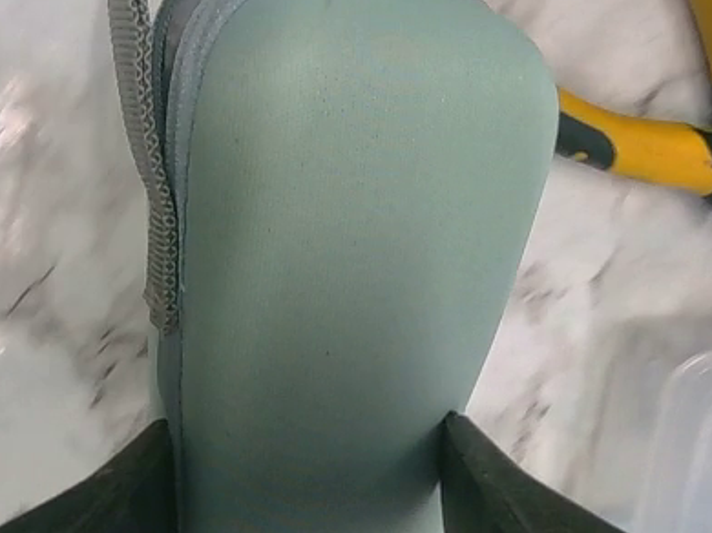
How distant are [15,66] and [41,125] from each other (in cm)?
1.2

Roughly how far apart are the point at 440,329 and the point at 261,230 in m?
0.04

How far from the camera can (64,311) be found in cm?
16.6

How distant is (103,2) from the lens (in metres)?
0.15

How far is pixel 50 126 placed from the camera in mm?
154

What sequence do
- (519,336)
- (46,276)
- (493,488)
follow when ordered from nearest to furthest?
(493,488), (46,276), (519,336)

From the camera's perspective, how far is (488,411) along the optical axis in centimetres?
19.2

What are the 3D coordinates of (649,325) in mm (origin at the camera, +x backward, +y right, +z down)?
(-191, 78, 16)

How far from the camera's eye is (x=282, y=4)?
10.6 centimetres

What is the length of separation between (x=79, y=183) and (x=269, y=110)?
73mm

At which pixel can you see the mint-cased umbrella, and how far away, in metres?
(342, 355), 0.117 metres

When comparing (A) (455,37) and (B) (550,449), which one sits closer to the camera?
(A) (455,37)

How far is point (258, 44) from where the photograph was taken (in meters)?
0.10

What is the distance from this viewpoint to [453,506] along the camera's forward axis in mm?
127

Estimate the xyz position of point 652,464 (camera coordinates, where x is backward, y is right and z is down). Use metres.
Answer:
(-0.207, 0.087, 0.058)

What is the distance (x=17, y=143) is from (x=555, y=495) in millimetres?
129

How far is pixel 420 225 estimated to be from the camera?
0.11 metres

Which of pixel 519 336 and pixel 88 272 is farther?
pixel 519 336
